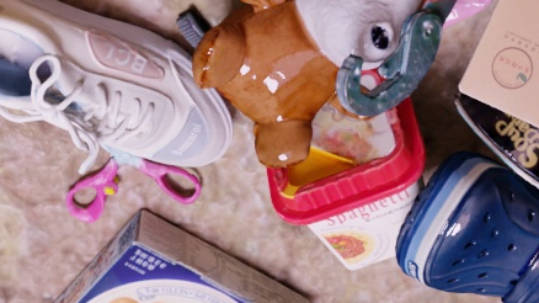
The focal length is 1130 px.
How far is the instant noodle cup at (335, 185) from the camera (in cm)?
84.5
